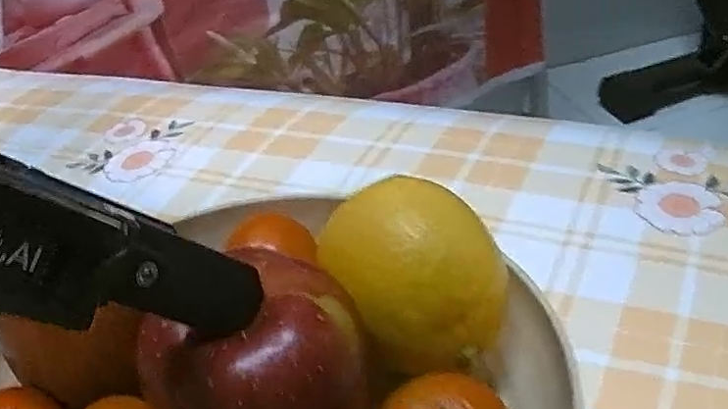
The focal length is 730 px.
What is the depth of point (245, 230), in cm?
25.4
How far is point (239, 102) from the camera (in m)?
0.414
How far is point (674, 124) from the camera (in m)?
1.127
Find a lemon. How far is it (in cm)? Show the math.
Location: (419, 262)
Edges: (364, 189), (479, 356)
Size in the image = √((479 − 364)² + (356 − 189)²) = 203 px
Real size ≈ 5.9 cm
Depth = focal length × real size / size in the image = 730 × 5.9 / 203 = 21.2 cm
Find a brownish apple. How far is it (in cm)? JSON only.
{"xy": [272, 399], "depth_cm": 14.5}
